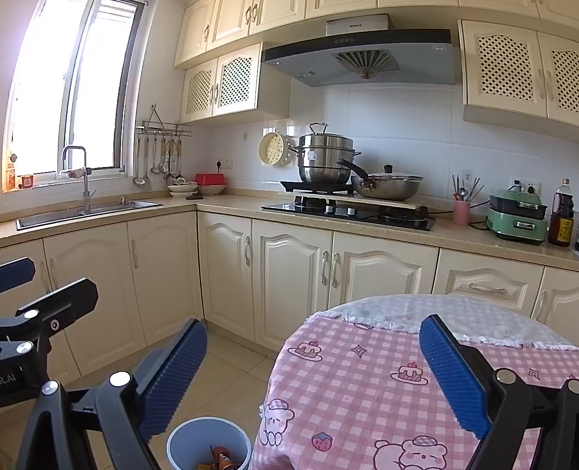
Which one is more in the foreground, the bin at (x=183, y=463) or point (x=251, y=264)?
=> bin at (x=183, y=463)
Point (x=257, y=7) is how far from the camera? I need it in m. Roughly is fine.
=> 1.3
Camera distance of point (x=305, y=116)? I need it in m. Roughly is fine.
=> 1.7
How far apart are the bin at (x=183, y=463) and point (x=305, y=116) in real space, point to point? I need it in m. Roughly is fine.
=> 1.9
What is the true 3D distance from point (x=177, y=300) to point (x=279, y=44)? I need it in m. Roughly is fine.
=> 1.6
